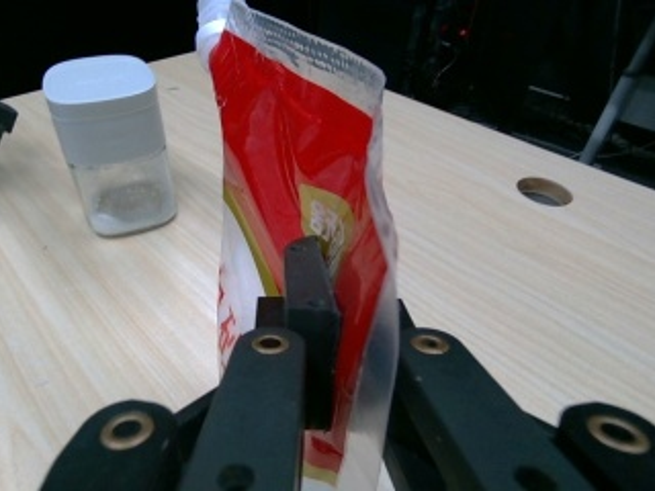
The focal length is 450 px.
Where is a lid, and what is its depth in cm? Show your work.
Position in the image: (95, 86)
Edge pixels: (44, 86), (154, 86)
Apparent size = 154 - 44 = 110 px
Physical size ~ 7.5 cm
Depth = focal length * physical size / apparent size = 450 * 7.5 / 110 = 30.7 cm
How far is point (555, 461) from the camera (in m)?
0.049
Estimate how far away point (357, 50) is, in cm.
165.1
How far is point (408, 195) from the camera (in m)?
0.411
